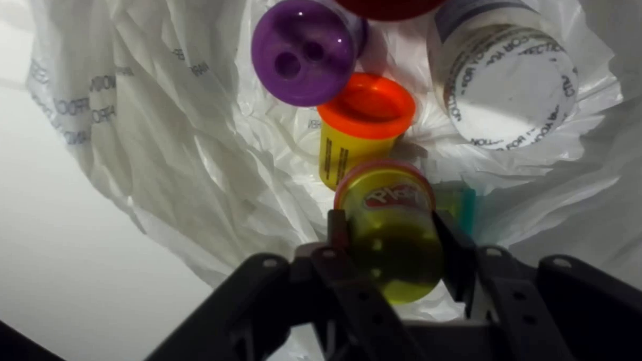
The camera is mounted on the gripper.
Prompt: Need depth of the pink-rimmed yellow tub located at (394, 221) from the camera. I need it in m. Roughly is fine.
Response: Roughly 0.14 m from the viewpoint.

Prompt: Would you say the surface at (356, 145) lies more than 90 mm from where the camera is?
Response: Yes.

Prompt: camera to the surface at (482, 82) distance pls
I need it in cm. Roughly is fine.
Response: Maybe 13 cm.

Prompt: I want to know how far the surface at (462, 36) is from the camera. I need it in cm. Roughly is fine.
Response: The surface at (462, 36) sits about 14 cm away.

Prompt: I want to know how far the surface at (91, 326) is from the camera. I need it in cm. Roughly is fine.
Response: Estimated at 46 cm.

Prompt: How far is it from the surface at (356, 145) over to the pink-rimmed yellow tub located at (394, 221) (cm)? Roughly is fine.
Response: approx 6 cm

